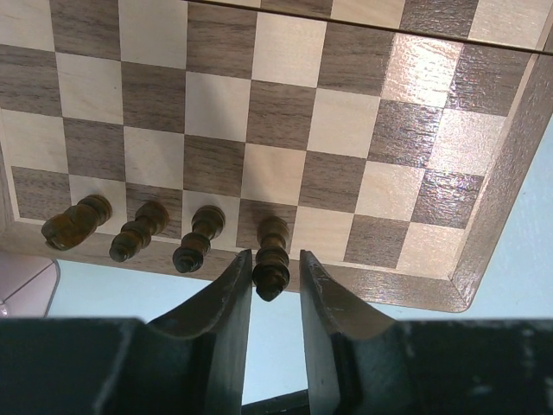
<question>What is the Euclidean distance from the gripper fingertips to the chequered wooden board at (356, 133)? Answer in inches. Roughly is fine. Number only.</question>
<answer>3</answer>
